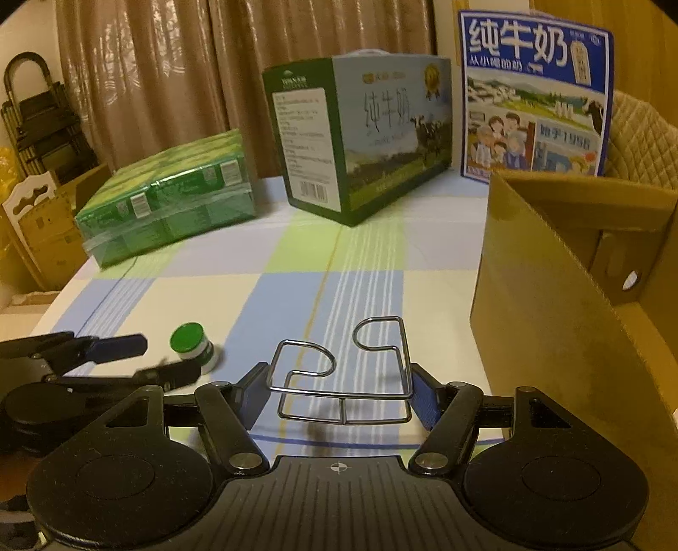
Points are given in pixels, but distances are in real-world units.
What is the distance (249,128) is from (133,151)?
27.29 inches

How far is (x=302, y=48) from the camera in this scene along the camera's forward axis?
990 millimetres

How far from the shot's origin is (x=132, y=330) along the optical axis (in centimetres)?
28.0

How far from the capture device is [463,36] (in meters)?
0.311

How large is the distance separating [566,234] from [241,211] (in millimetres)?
376

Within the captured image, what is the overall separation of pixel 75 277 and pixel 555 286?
0.580 m

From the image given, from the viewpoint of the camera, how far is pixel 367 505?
0.046 metres

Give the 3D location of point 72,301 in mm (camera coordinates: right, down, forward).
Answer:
(-379, 12, 333)

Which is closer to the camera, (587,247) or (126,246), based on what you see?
(587,247)

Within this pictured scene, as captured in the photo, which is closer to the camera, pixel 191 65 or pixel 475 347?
pixel 475 347

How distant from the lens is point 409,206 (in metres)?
0.402

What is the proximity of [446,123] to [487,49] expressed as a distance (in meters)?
0.150

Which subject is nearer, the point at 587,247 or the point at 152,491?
the point at 152,491

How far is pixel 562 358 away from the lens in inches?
3.99

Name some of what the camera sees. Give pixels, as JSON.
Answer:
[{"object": "bent silver wire rack", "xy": [343, 396]}]

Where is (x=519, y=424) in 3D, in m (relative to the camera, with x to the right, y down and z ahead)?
(0.045, 0.032, 0.064)

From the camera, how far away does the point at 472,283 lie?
277mm

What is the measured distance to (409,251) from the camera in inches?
12.80
